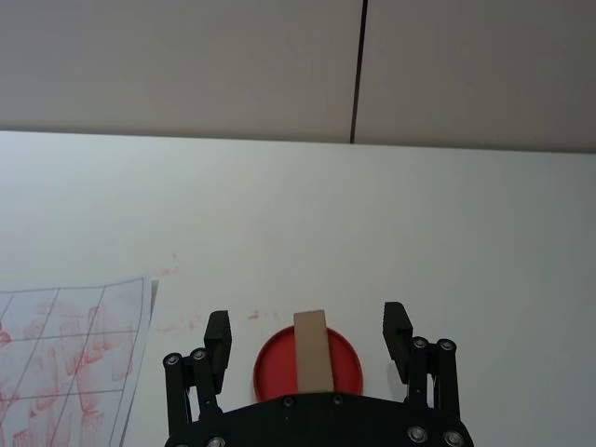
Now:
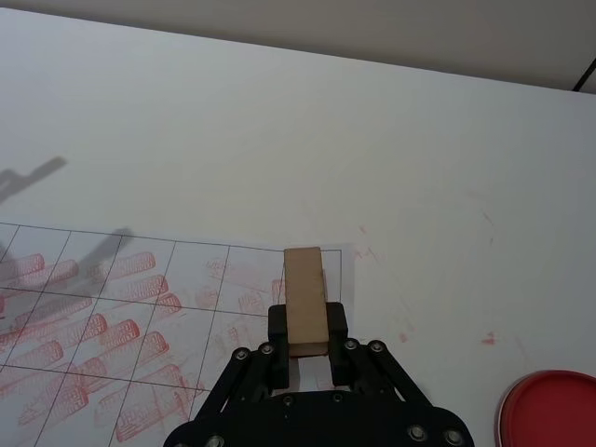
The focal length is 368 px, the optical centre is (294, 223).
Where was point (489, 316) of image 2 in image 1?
[251, 301]
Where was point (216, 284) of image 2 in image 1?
[45, 318]
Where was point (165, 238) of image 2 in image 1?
[4, 292]
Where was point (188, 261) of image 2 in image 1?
[22, 305]
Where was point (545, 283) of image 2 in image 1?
[290, 272]
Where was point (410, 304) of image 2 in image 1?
[195, 304]
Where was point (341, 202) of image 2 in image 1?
[146, 243]
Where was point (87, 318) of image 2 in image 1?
out of view
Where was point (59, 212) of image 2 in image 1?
out of view
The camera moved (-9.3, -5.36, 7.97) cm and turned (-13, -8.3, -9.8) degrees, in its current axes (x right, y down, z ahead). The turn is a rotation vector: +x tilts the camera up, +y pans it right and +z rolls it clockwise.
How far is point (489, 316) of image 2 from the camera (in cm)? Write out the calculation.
Same point in image 1: (251, 301)
Lens distortion: small
Without the rotation = (251, 301) rotated by (13, 8.3, 9.8) degrees = (300, 213)
Disparity in x = 300 − 489 = -189 px
Pixels from centre = 300 − 294 = 6 px
Depth = (focal length × move right − pixels from centre × move ahead) / disparity = (368 × (-9.3) − 6 × 7.97) / (-189) = (-3422.4 − 47.82) / (-189) = -3470.22 / (-189) = 18.4 cm
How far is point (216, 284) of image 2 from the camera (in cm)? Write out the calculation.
Same point in image 1: (45, 318)
Lens distortion: small
Without the rotation = (45, 318) rotated by (13, 8.3, 9.8) degrees = (116, 194)
Disparity in x = 116 − 216 = -100 px
Pixels from centre = 116 − 294 = -178 px
Depth = (focal length × move right − pixels from centre × move ahead) / disparity = (368 × (-9.3) − (-178) × 7.97) / (-100) = (-3422.4 − (-1418.66)) / (-100) = -2003.74 / (-100) = 20.0 cm
